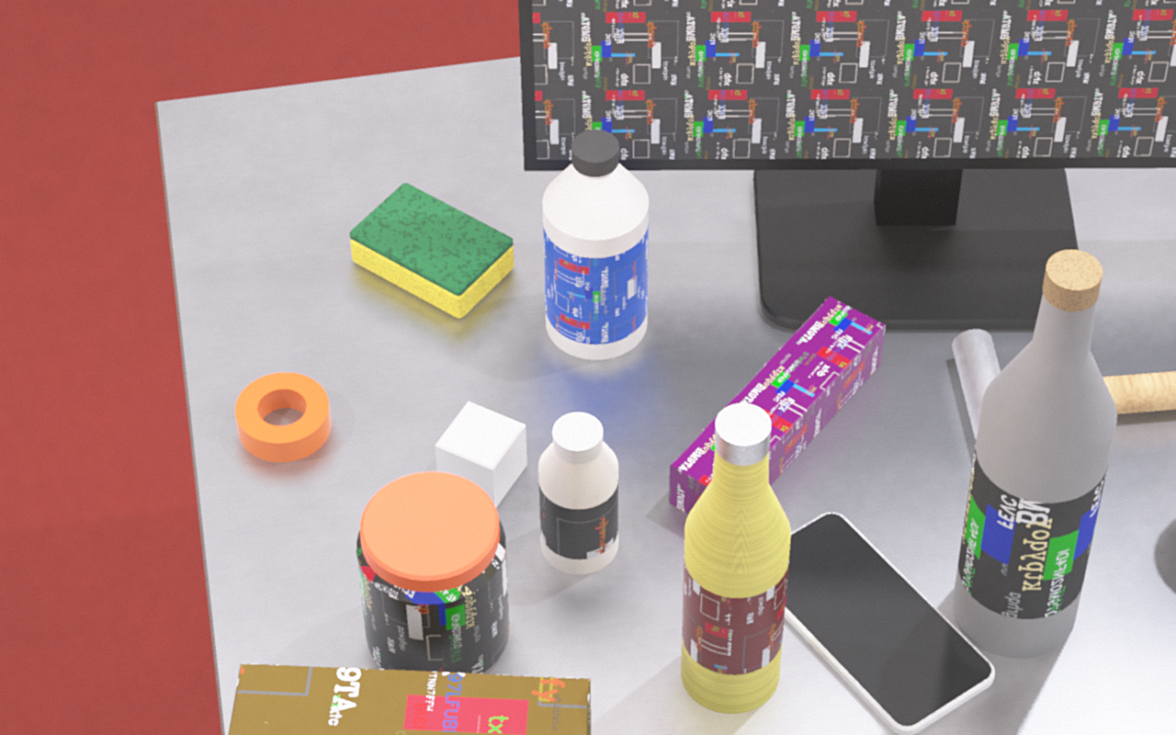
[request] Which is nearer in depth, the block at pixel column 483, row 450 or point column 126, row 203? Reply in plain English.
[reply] The block at pixel column 483, row 450 is nearer the lens.
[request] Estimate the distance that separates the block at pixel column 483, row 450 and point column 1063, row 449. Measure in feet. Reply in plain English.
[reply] Around 1.3 ft.
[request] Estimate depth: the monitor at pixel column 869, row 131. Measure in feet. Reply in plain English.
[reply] The depth is 6.0 ft.
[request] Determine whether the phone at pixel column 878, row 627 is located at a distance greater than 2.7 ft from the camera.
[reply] yes
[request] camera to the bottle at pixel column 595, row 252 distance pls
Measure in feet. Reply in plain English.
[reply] That's 5.8 ft.
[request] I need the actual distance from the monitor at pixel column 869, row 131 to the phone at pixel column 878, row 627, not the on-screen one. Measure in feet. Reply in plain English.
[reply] Just about 1.1 ft.
